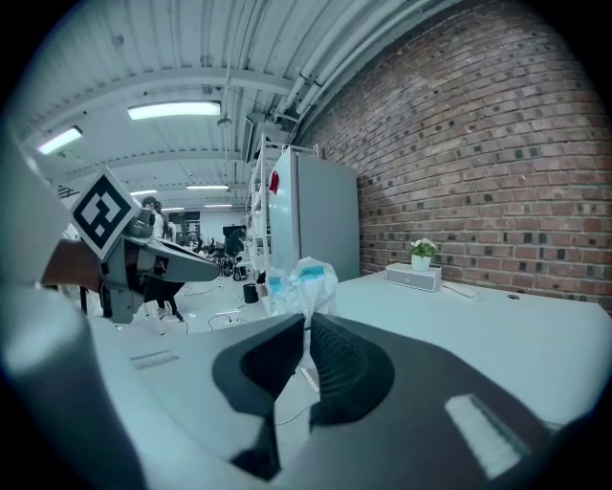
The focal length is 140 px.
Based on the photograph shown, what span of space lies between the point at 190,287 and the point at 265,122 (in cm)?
336.5

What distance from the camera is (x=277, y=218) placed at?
0.967 metres

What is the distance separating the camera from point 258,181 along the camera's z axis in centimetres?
193.6

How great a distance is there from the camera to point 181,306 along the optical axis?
1.683 meters

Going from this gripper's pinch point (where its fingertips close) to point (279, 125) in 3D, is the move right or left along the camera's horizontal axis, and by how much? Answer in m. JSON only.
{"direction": "left", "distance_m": 0.385}

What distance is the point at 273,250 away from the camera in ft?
3.624

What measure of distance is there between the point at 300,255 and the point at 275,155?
113.8 cm

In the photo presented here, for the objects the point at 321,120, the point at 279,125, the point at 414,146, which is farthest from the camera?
the point at 279,125

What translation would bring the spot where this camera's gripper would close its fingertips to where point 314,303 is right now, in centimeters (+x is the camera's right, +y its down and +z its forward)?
(1.2, -0.5, 0.3)

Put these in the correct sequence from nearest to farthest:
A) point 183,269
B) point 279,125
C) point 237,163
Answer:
point 183,269
point 279,125
point 237,163

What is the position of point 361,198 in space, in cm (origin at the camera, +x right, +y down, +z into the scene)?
(42.0, -34.7, 104.9)

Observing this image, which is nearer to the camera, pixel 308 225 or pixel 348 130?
pixel 308 225

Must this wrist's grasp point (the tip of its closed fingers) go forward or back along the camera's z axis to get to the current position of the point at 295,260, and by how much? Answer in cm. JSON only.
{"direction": "forward", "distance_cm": 67.9}

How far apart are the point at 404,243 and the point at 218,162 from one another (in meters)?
4.185

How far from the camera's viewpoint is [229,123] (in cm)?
140.3

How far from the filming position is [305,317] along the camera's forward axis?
10.5 centimetres

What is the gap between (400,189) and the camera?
2.495 feet

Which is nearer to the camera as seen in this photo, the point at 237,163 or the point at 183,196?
the point at 237,163

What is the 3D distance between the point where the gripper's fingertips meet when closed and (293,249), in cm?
67.4

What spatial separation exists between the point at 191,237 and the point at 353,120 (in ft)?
16.667

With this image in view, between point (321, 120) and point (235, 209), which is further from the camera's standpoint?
point (235, 209)

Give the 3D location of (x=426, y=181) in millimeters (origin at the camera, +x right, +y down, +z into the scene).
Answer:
(638, -334, 612)

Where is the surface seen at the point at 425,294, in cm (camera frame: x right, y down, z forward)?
(47.2, 20.5, 46.7)

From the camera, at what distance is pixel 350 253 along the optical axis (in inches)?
38.92

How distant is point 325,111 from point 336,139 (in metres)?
0.505

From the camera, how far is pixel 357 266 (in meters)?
1.027

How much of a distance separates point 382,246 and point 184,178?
17.578ft
